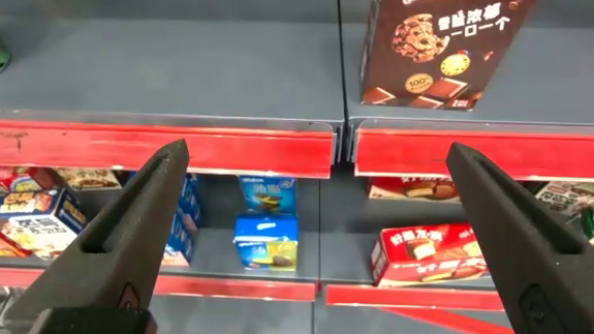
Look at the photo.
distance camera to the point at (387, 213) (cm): 65.8
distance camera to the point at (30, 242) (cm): 55.2
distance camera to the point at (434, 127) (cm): 27.1
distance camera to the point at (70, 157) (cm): 29.5
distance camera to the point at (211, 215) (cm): 64.1
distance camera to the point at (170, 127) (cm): 28.4
